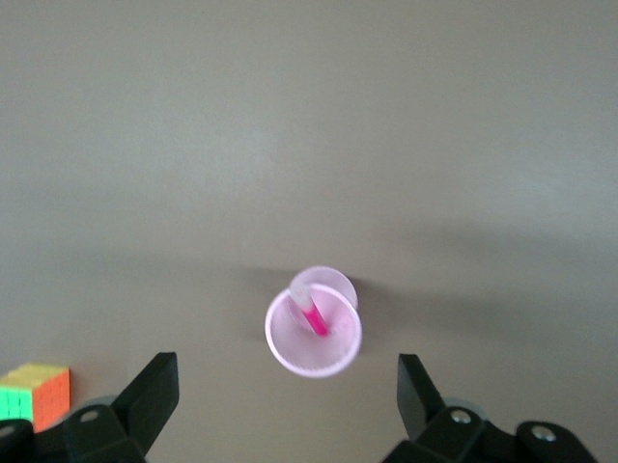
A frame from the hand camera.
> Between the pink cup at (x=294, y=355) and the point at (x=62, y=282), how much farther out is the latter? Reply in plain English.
The depth of the point at (x=62, y=282) minus the depth of the pink cup at (x=294, y=355) comes out to 101 mm.
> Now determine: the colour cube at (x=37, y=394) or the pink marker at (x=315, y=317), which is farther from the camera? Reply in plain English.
From the camera's viewpoint, the farther of the colour cube at (x=37, y=394) and the pink marker at (x=315, y=317) is the colour cube.
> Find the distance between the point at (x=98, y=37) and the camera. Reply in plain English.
The distance from the camera to the point at (x=98, y=37) comes out to 440 mm.
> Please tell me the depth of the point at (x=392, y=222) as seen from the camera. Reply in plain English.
Looking through the camera, the point at (x=392, y=222) is about 424 mm away.
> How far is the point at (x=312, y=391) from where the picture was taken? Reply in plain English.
In this image, the depth of the point at (x=312, y=391) is roughly 457 mm.
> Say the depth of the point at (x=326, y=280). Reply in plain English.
The estimated depth of the point at (x=326, y=280) from the camera is 413 mm.
